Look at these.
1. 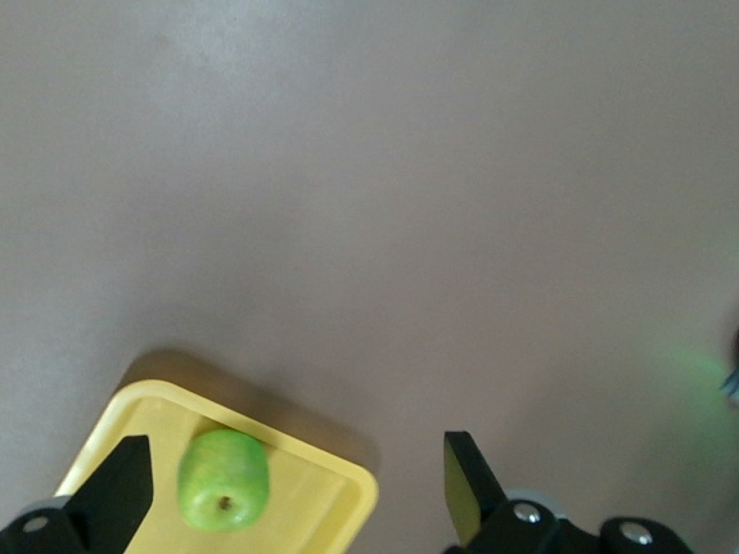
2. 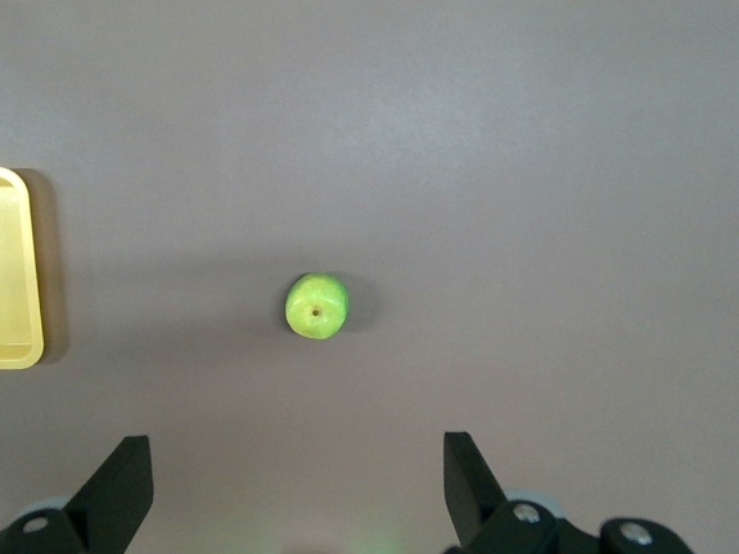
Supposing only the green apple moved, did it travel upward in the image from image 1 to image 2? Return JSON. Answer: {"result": "yes"}
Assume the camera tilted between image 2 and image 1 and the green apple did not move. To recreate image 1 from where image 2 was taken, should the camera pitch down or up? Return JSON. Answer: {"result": "up"}
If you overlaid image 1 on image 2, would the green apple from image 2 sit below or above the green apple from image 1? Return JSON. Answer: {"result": "above"}
